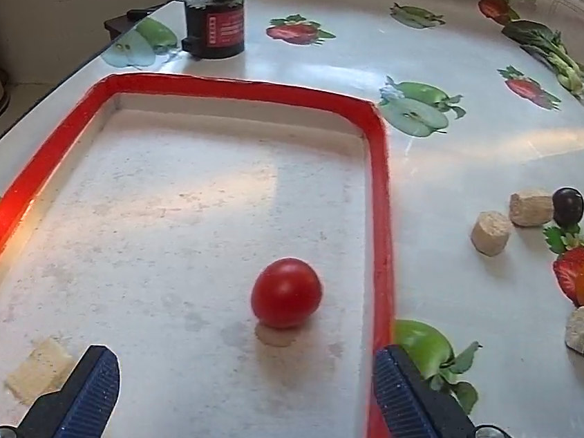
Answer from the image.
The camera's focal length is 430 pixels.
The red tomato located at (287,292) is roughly 3 cm across.
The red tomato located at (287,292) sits 18 cm from the camera.
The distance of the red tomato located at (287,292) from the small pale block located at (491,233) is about 13 cm.
